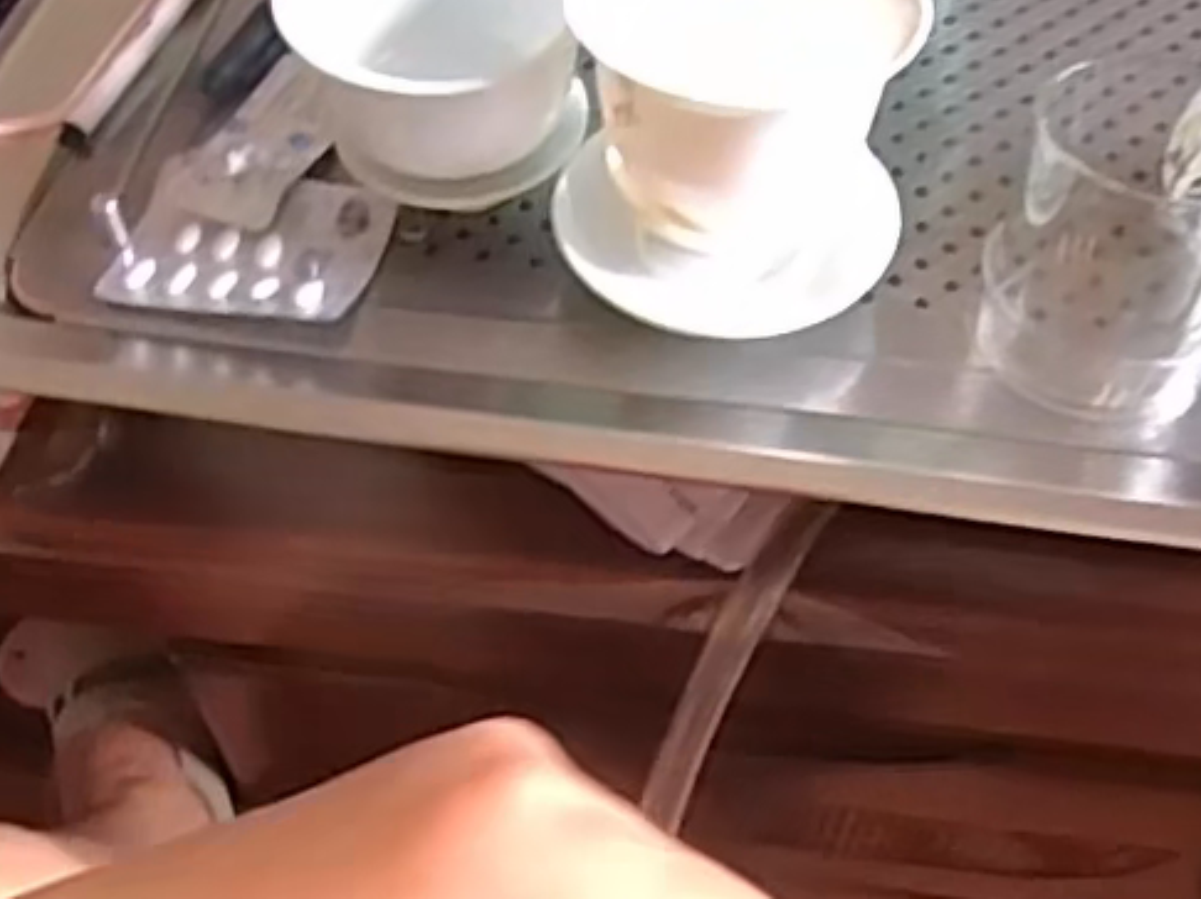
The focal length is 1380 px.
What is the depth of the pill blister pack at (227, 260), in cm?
42.1
